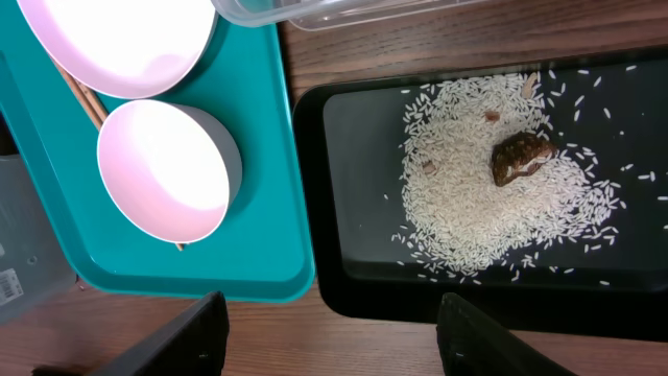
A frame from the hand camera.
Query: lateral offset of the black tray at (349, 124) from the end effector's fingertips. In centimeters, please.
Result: Right 1.3 centimetres.
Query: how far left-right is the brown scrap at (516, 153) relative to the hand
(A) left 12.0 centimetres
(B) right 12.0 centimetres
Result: (B) right 12.0 centimetres
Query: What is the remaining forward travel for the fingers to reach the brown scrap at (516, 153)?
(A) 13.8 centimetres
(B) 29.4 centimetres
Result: (A) 13.8 centimetres
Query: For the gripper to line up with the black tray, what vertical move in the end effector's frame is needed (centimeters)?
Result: Up 0.6 centimetres.
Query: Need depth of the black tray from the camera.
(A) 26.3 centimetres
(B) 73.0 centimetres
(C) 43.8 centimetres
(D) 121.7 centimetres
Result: (A) 26.3 centimetres
